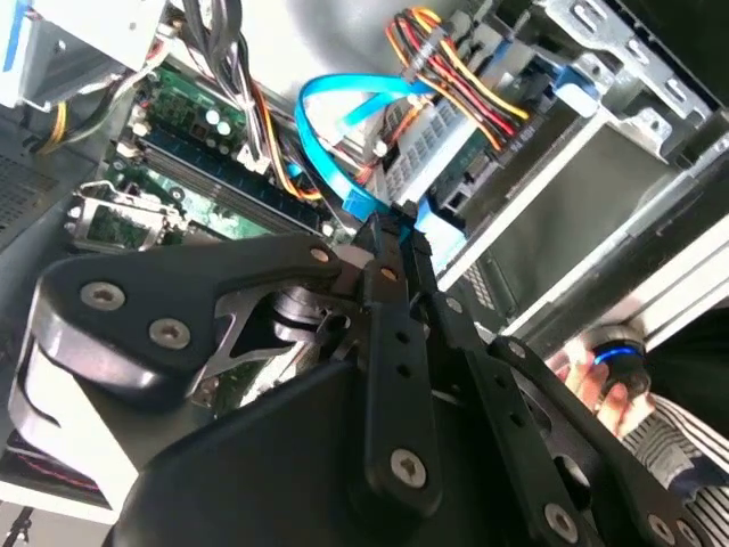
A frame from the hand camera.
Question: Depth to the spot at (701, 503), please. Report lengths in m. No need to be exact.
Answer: Around 0.63 m.

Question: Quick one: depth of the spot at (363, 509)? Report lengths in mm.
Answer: Around 61 mm.

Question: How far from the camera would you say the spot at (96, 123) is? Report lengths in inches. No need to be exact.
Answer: Around 12 in.

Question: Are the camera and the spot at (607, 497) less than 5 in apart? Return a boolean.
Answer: True

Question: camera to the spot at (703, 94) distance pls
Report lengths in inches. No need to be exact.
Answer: Around 6 in.

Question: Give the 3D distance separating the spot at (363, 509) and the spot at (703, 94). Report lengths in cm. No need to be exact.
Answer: Around 18 cm.

